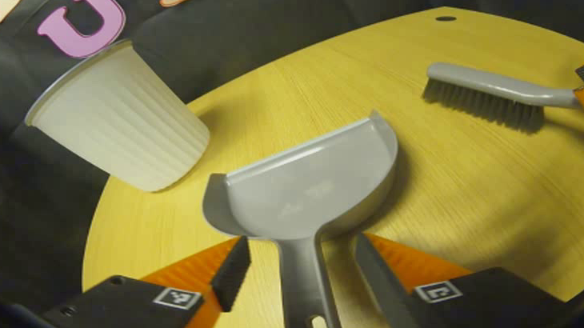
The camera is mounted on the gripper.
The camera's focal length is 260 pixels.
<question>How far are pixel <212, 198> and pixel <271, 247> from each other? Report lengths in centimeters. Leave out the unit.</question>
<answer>9.4</answer>
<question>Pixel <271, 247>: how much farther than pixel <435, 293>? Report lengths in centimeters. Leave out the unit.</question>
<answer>14.6</answer>
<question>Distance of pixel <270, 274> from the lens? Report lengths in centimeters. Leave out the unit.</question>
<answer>20.0</answer>
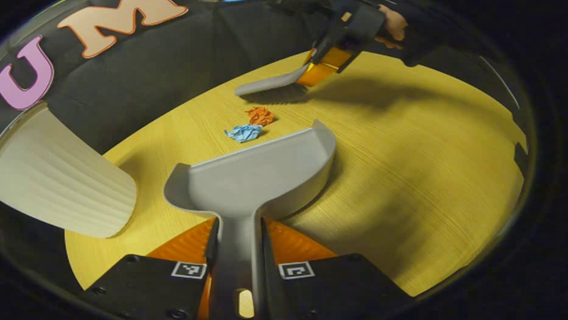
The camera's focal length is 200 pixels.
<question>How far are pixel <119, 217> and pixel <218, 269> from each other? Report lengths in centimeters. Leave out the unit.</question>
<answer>25.8</answer>
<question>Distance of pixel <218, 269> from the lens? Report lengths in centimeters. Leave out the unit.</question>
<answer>8.9</answer>
